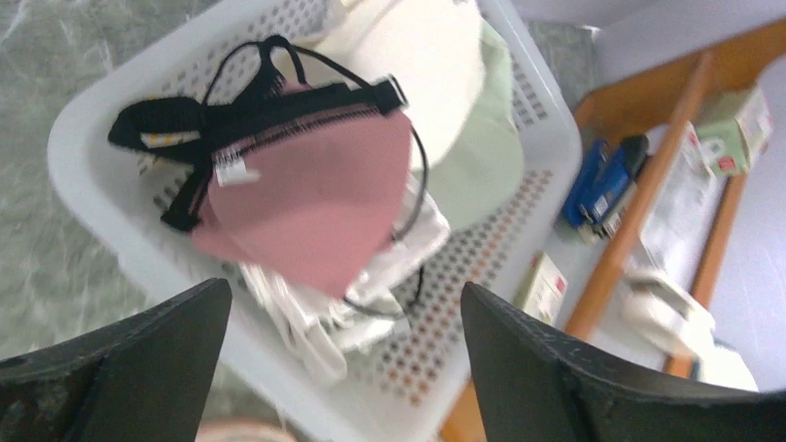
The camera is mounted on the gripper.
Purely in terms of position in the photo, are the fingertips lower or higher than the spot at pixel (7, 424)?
higher

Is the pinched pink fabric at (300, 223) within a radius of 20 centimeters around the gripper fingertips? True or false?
true

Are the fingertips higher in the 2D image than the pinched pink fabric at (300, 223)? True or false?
false

